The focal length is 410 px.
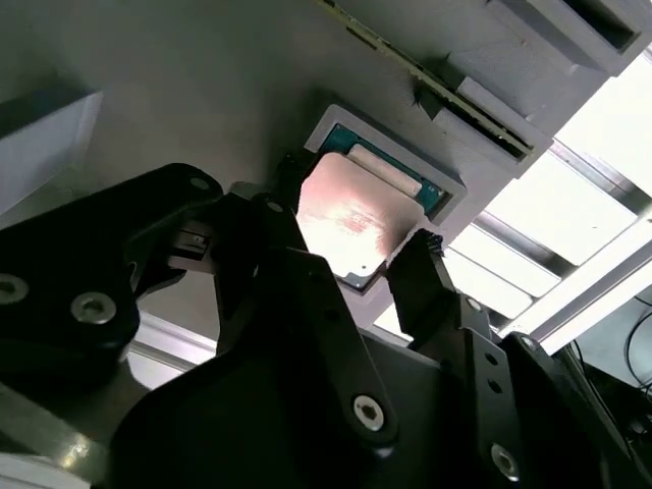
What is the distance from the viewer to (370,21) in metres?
0.124

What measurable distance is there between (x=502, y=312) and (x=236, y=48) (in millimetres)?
167

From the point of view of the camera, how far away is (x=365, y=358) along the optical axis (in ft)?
0.239

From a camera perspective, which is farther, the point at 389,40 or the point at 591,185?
the point at 591,185

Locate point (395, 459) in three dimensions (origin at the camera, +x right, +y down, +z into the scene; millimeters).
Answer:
(11, 33, 62)

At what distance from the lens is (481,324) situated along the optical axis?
0.111 m

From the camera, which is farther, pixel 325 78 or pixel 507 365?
pixel 325 78

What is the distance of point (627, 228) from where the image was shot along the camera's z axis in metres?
0.171

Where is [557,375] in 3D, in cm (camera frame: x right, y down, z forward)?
(5.9, 3.4, 10.1)

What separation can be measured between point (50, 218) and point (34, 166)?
0.211ft

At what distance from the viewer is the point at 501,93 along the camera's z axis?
0.439 ft

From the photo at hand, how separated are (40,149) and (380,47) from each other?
106mm

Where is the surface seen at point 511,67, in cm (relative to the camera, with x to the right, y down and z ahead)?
(6.0, -5.6, 12.9)

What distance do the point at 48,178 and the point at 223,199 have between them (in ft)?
0.242

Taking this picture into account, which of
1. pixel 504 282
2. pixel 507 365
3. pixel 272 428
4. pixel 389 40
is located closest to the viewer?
pixel 272 428

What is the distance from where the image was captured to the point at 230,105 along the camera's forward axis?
0.455 feet

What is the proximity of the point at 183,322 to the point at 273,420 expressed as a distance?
0.486 ft

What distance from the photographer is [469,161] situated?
14.7 cm

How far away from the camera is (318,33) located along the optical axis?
0.412ft

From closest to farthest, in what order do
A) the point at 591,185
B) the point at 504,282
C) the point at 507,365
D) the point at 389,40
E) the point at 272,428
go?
the point at 272,428 → the point at 507,365 → the point at 389,40 → the point at 591,185 → the point at 504,282

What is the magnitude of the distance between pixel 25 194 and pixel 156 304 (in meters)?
0.080

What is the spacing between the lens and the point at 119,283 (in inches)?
2.73

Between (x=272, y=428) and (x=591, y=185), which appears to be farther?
(x=591, y=185)
